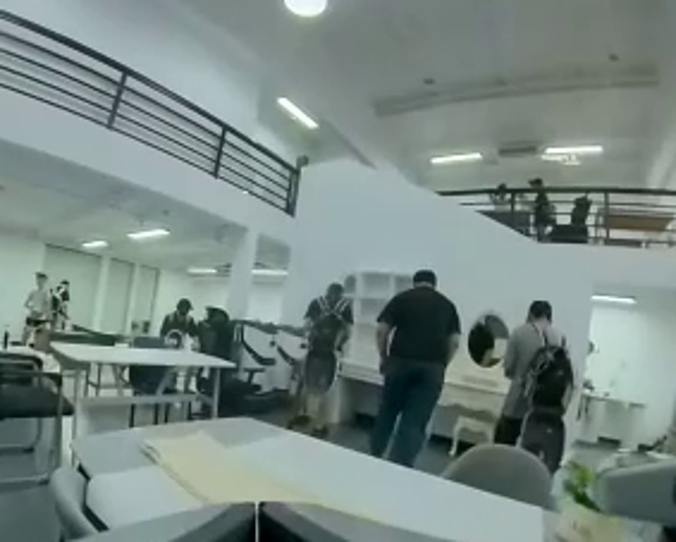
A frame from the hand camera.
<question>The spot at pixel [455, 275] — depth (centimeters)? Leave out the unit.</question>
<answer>439.4</answer>
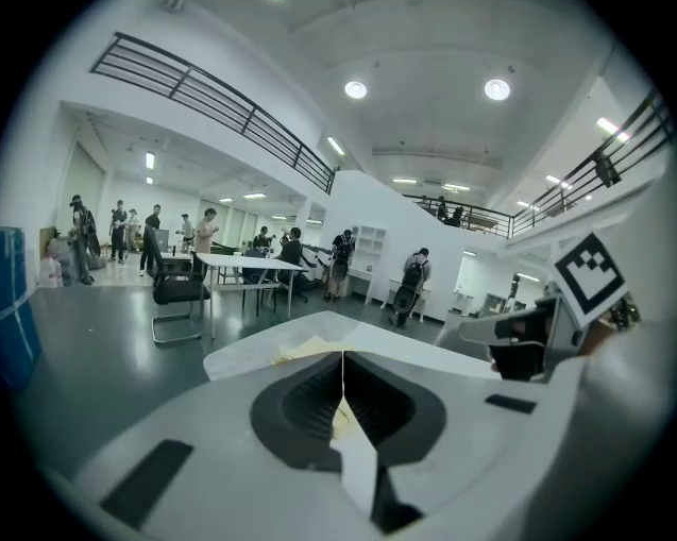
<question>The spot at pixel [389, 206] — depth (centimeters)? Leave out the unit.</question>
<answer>406.0</answer>
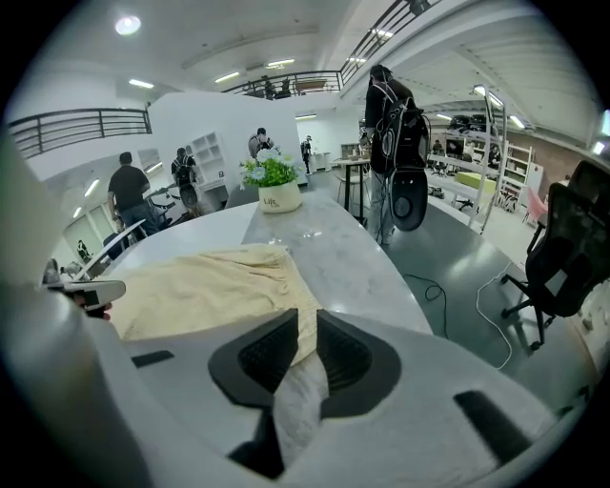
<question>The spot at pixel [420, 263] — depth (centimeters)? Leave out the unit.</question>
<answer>109.7</answer>
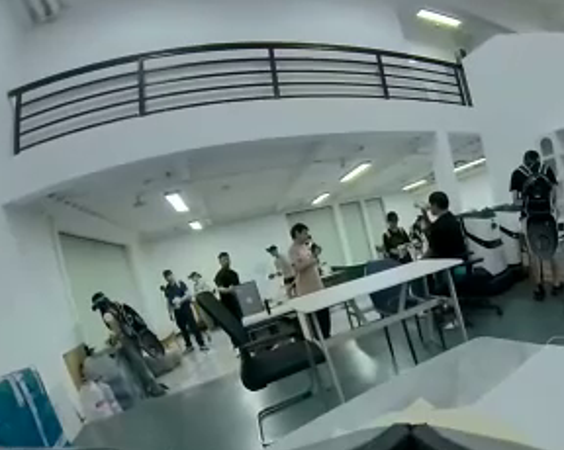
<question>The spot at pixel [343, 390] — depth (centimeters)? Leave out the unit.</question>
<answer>202.0</answer>
